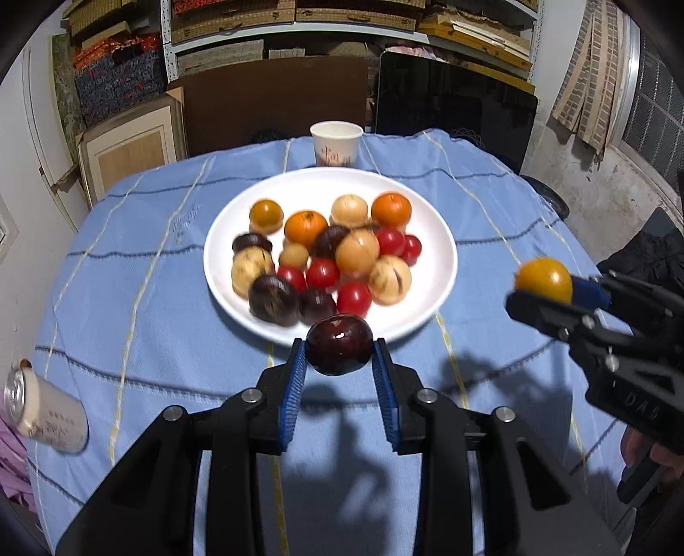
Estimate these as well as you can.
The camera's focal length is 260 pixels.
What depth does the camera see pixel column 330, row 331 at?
The estimated depth of pixel column 330, row 331 from the camera is 11.0 cm.
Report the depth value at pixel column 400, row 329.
The distance between the lens and pixel column 400, row 329 is 18.9 cm.
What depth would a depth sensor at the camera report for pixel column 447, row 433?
The camera is separated from pixel column 447, row 433 by 6.0 cm.
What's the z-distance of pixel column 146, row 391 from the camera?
Seen from the camera, pixel column 146, row 391 lies at a depth of 17.6 cm.
